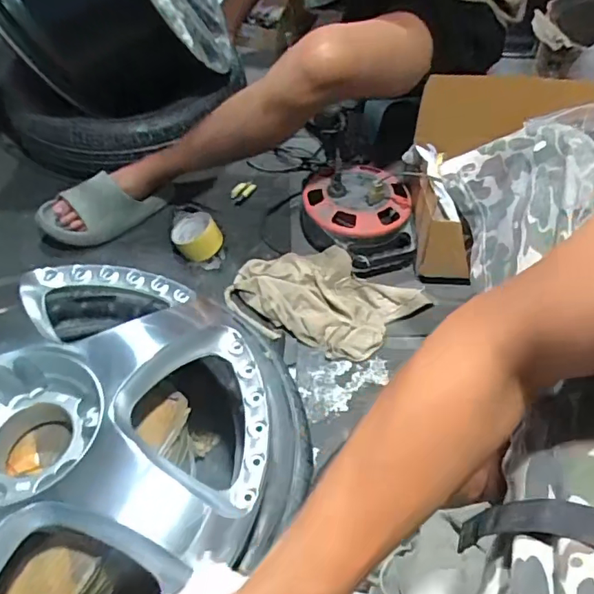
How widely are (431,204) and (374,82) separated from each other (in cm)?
22.2

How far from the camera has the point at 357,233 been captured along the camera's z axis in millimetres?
936

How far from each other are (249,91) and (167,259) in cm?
39.1

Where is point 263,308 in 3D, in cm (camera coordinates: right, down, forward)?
(-5.7, 2.0, 88.5)

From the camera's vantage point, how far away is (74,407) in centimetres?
51.2

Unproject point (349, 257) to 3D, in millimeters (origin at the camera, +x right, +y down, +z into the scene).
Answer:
(94, -71, 917)

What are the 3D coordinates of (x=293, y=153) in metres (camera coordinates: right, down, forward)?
(-0.007, -0.333, 1.210)

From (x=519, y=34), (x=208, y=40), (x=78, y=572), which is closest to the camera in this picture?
(x=78, y=572)

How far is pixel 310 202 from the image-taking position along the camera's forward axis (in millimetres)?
972

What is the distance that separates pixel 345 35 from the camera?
2.453 ft

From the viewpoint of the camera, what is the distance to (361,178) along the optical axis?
1002mm

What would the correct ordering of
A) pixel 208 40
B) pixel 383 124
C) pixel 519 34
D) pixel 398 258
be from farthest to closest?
pixel 519 34 → pixel 208 40 → pixel 383 124 → pixel 398 258

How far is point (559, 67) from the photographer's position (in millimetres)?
1120

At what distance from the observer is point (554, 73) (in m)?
1.113

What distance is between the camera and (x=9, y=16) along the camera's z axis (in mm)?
878

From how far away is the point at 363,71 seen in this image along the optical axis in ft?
2.688

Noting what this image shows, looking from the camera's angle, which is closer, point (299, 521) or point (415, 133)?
point (299, 521)

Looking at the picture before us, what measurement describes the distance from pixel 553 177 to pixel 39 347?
0.525m

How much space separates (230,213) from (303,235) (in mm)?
168

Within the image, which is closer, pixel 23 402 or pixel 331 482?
pixel 331 482

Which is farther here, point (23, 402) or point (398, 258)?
point (398, 258)

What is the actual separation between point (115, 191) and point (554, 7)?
3.723 feet

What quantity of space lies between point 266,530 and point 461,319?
0.320 meters
